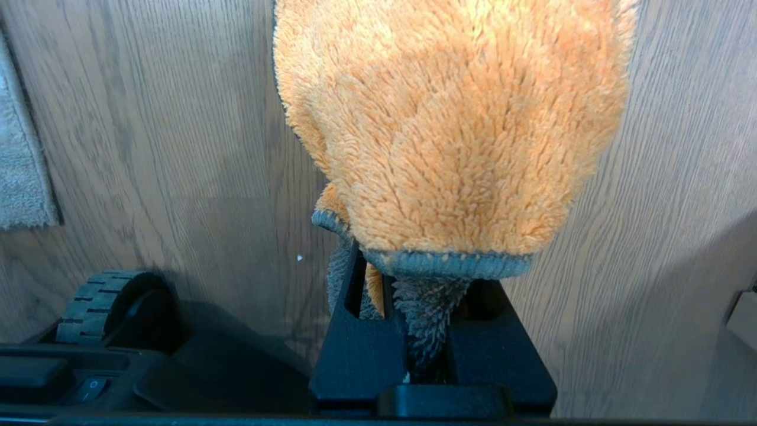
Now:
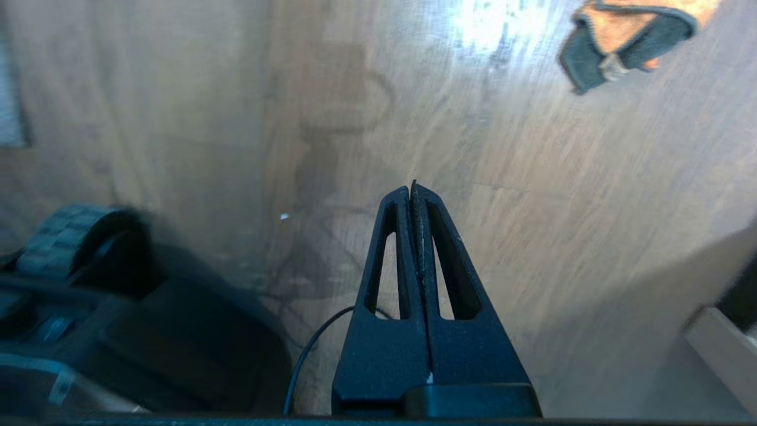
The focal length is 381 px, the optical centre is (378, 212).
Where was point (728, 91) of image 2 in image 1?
[709, 74]
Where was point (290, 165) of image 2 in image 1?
[299, 208]
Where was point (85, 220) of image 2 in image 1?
[115, 285]
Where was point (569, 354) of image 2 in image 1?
[608, 361]
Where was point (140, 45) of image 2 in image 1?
[152, 118]
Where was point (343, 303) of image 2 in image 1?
hidden
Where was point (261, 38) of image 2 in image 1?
[258, 95]
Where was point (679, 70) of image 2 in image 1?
[655, 62]
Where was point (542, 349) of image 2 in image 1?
[579, 360]
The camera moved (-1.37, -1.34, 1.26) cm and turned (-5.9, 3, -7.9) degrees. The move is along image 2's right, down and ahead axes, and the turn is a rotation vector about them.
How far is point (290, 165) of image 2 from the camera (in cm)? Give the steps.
Match in image 1: (299, 208)
Lens distortion: small
Without the rotation = (299, 208) rotated by (5.9, -3, 7.9) degrees = (281, 156)
Shift in x = 281 - 290 = -9 px, too small to triangulate
Depth ≈ 45.3 cm
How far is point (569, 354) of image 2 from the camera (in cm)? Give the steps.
Match in image 1: (608, 361)
Lens distortion: small
Without the rotation = (608, 361) rotated by (5.9, -3, 7.9) degrees = (556, 341)
Shift in x = 556 - 569 = -13 px
Pixels from centre = 556 - 378 = 178 px
Depth = (focal length * move right - pixels from centre * move ahead) / shift = (381 * (-1.37) - 178 * 1.26) / (-13) = (-521.97 - 224.28) / (-13) = -746.25 / (-13) = 57.4 cm
